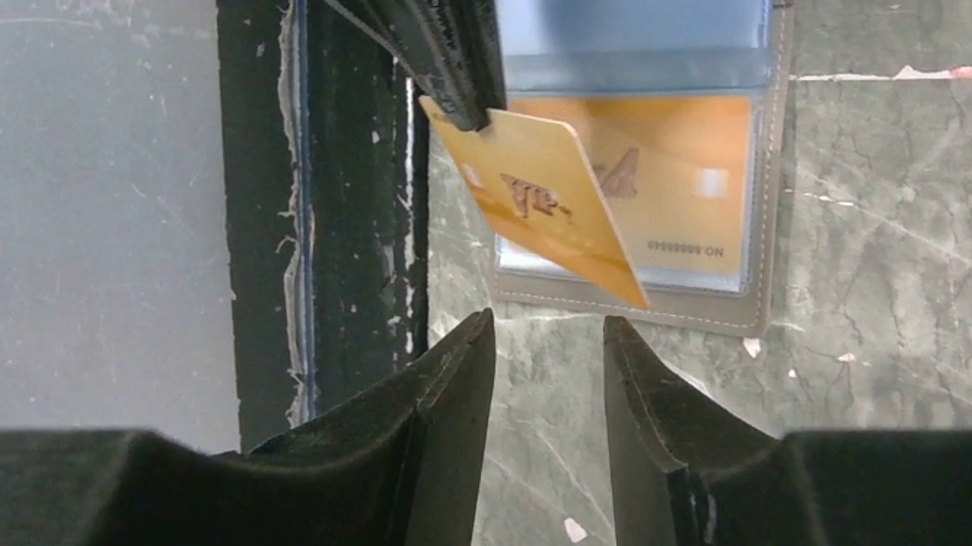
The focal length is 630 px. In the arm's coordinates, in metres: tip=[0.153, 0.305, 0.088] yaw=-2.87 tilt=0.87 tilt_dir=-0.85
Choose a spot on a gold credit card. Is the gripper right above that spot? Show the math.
Gold credit card: at (668, 144)
Where the gripper would land: (648, 286)
Offset right in the image: about 0.007 m
Offset up in the image: about 0.046 m
Image right, in the arm's axes = (cos(yaw), sin(yaw)) = (cos(-2.87), sin(-2.87)) = (-0.963, -0.268)
Image up, in the arm's axes = (-sin(yaw), cos(yaw)) = (0.268, -0.963)
Move = offset right * image right + offset up * image up = 0.007 * (-0.963, -0.268) + 0.046 * (0.268, -0.963) = (0.006, -0.046) m
Goal = tip + move = (0.153, 0.305) + (0.006, -0.046) = (0.159, 0.259) m
Distance to move = sqrt(0.006^2 + (-0.046)^2) = 0.046 m
Lined up (within 0.02 m)? 0.046 >= 0.02, so no
